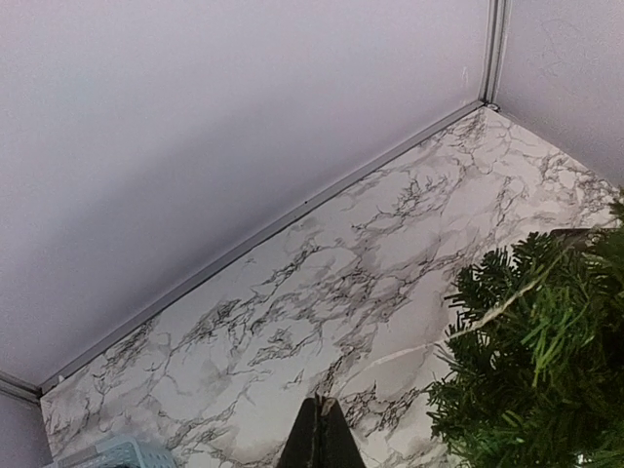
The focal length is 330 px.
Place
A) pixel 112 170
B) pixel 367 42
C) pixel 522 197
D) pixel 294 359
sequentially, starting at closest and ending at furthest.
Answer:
pixel 112 170, pixel 294 359, pixel 367 42, pixel 522 197

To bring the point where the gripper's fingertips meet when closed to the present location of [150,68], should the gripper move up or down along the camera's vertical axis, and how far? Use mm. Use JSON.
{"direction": "up", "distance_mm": 242}

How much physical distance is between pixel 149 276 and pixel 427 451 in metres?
0.46

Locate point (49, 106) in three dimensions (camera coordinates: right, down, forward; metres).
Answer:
(-0.283, -0.141, 0.247)

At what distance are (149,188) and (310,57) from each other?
27.8 centimetres

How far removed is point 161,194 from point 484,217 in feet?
1.57

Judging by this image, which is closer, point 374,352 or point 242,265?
point 374,352

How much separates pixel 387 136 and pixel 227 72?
344 millimetres

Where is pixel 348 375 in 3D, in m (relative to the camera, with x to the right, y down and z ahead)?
(0.037, 0.164, 0.376)

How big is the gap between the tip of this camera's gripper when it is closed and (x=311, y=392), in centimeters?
30.8

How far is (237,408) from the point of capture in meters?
0.37

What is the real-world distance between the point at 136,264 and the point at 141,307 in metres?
0.09

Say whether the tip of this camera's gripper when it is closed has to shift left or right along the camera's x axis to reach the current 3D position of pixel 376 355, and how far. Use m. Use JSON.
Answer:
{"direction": "right", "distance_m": 0.072}

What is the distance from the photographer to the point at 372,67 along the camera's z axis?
472mm

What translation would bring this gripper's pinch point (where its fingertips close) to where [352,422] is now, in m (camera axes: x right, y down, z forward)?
(0.039, 0.158, 0.248)

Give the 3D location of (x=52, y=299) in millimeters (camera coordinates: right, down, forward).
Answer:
(-391, 87, 370)

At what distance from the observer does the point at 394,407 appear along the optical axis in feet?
1.13

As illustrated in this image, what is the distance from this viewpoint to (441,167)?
1.835ft

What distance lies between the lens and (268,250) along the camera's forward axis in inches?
20.15

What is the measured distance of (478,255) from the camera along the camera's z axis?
1.444 ft

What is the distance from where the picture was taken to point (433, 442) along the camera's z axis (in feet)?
1.01

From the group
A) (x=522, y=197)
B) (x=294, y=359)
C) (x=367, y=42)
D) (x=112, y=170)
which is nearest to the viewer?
(x=112, y=170)

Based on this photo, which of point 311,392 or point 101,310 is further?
point 101,310

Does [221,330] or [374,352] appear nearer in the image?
[374,352]

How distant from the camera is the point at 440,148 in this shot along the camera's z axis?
590 mm

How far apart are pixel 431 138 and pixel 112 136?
0.55 meters

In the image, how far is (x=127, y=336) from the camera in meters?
0.45
